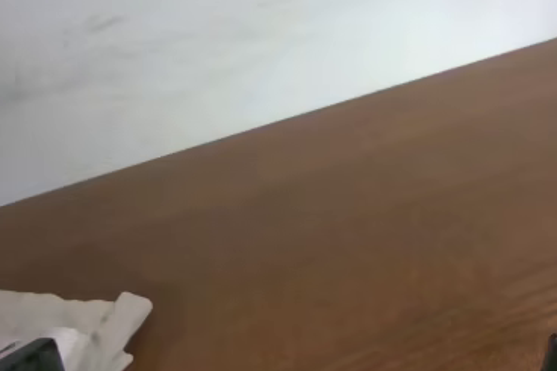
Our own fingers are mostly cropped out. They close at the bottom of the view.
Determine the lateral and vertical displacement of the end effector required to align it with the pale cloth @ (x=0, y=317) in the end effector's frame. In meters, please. Left by 0.244 metres, down by 0.190 metres.
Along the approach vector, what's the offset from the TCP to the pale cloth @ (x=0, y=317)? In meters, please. About 0.232 metres.
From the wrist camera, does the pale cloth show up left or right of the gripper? Left.
